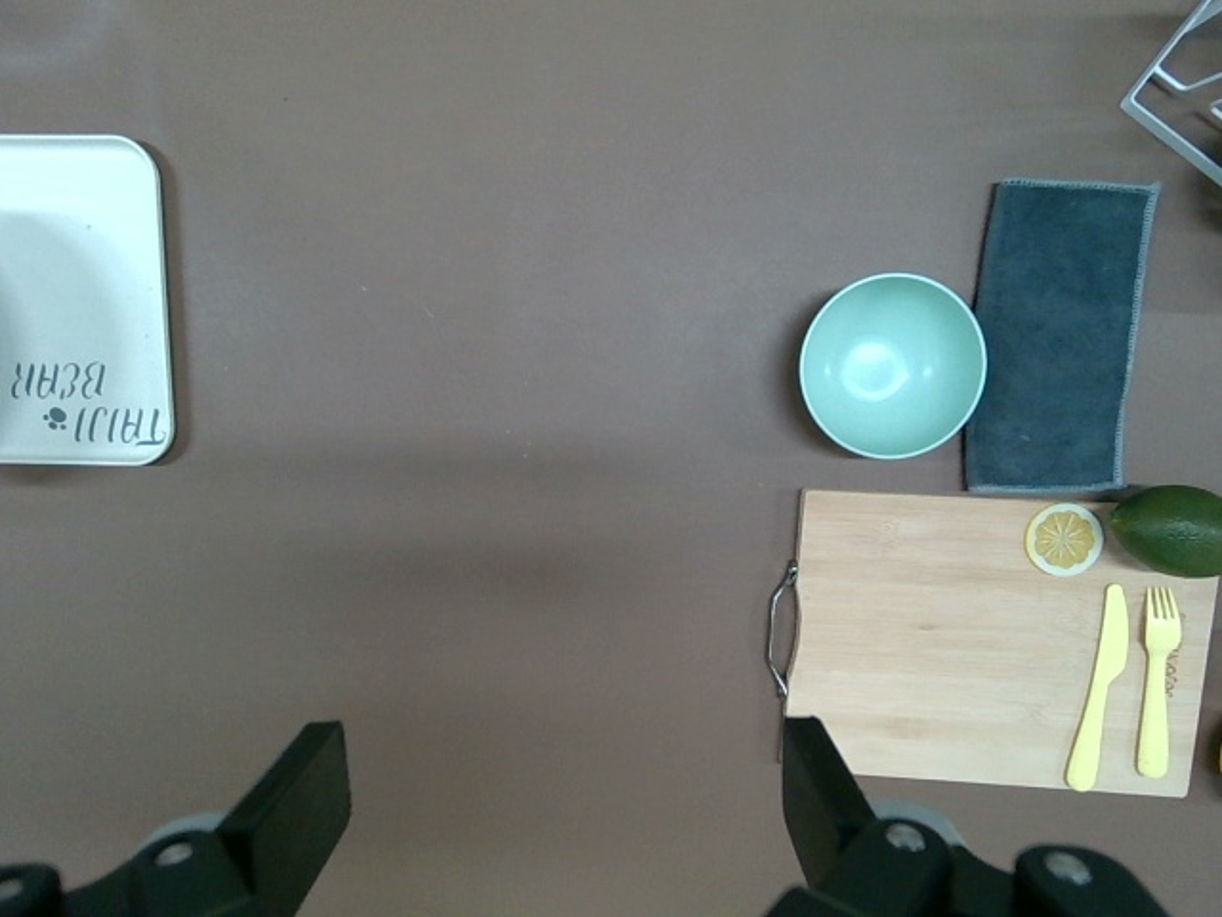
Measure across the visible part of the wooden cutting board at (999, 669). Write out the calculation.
Actual size ≈ 23.4 cm
Edge pixels: (992, 781), (1012, 499)
Size in pixels = √((1012 − 992)² + (781 − 499)²) = 283 px
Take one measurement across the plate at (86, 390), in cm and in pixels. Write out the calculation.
Actual size ≈ 26.6 cm
Edge pixels: (86, 136), (86, 463)
Size in pixels = 463 − 136 = 327 px
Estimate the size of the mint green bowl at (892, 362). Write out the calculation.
Actual size ≈ 13.1 cm
Edge pixels: (800, 365), (986, 365)
Size in pixels = 986 − 800 = 186 px
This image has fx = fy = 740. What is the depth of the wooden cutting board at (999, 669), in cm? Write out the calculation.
Distance = focal length × actual size ÷ size in pixels = 740 × 23.4 ÷ 283 = 61.2 cm
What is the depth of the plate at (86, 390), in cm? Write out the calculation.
Distance = focal length × actual size ÷ size in pixels = 740 × 26.6 ÷ 327 = 60.2 cm
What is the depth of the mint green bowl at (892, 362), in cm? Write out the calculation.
Distance = focal length × actual size ÷ size in pixels = 740 × 13.1 ÷ 186 = 52.1 cm
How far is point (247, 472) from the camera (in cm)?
61.8
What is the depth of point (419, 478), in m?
0.61
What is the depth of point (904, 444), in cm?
55.0
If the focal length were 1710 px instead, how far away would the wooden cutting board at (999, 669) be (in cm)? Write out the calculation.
Distance = focal length × actual size ÷ size in pixels = 1710 × 23.4 ÷ 283 = 141.4 cm
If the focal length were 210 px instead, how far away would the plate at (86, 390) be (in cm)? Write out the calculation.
Distance = focal length × actual size ÷ size in pixels = 210 × 26.6 ÷ 327 = 17.1 cm
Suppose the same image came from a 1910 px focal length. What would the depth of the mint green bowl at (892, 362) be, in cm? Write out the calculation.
Distance = focal length × actual size ÷ size in pixels = 1910 × 13.1 ÷ 186 = 134.5 cm
